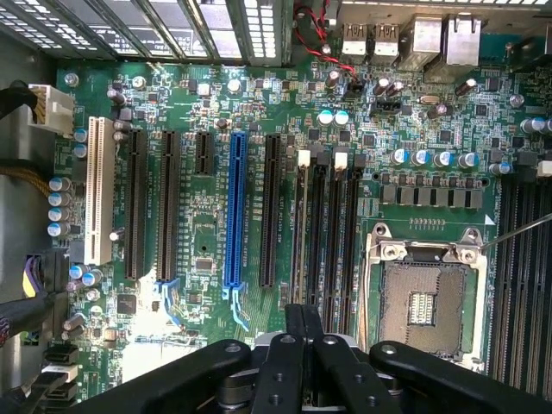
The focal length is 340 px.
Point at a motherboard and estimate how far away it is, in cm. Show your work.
Location: (242, 193)
Opposite edges: (57, 230), (497, 227)
Apparent size = √((497 - 57)² + (230 - 227)²) = 440 px
Real size ≈ 26.6 cm
Distance from the camera = focal length · real size / apparent size = 340 · 26.6 / 440 = 20.6 cm
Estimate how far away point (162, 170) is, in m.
0.201
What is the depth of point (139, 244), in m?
0.205
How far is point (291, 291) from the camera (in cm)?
20.8
